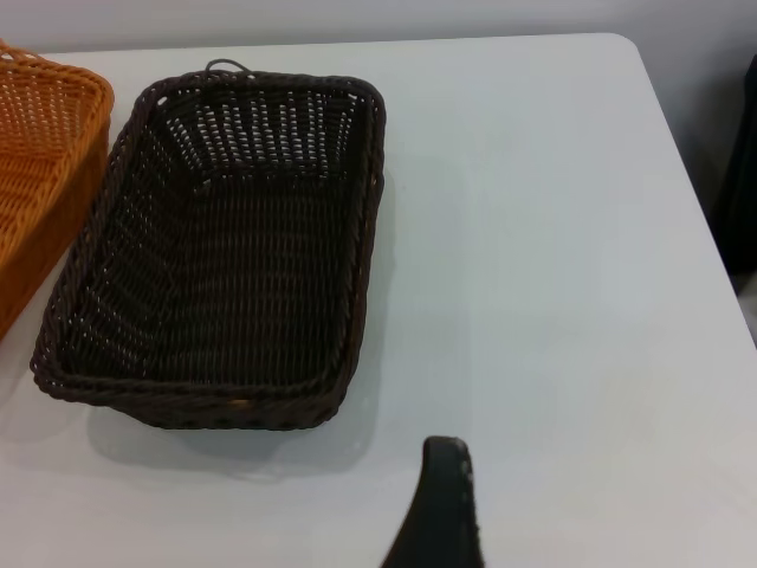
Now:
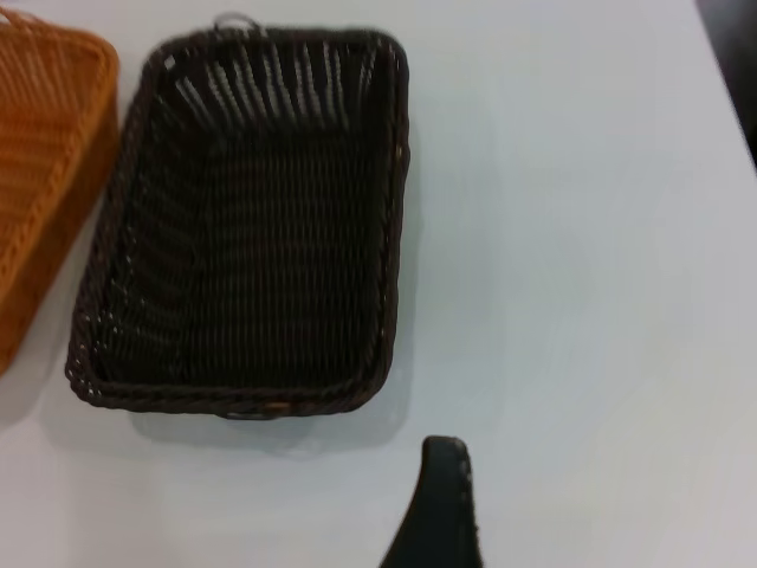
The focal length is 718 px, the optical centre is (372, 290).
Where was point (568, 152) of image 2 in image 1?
[534, 203]
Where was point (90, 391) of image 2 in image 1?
[53, 383]
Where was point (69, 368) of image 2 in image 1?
[34, 362]
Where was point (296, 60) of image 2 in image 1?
[281, 103]
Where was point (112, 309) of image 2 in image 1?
[84, 314]
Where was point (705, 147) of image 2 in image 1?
[662, 204]
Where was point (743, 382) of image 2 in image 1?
[703, 417]
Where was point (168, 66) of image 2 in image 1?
[160, 103]
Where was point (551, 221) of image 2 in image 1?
[518, 263]
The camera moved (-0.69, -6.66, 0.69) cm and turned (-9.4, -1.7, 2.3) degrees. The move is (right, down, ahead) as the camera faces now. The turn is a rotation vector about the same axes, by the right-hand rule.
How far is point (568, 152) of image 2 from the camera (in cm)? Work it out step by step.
In image 1: (534, 203)
Lens distortion: small
Corrected for the turn = (534, 203) rotated by (9.4, 1.7, -2.3) degrees = (557, 72)
Parallax in y = 72 - 152 = -80 px
Pixels from centre = 72 - 290 = -218 px
Depth = (focal length * move down - pixels from centre * move ahead) / parallax = (718 * (-6.66) - (-218) * 0.69) / (-80) = (-4781.88 - (-150.42)) / (-80) = -4631.46 / (-80) = 57.9 cm
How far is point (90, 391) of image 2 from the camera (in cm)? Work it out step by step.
In image 1: (53, 383)
Lens distortion: small
Corrected for the turn = (53, 383) rotated by (9.4, 1.7, -2.3) degrees = (82, 276)
Parallax in y = 276 - 391 = -115 px
Pixels from centre = 276 - 290 = -14 px
Depth = (focal length * move down - pixels from centre * move ahead) / parallax = (718 * (-6.66) - (-14) * 0.69) / (-115) = (-4781.88 - (-9.66)) / (-115) = -4772.22 / (-115) = 41.5 cm
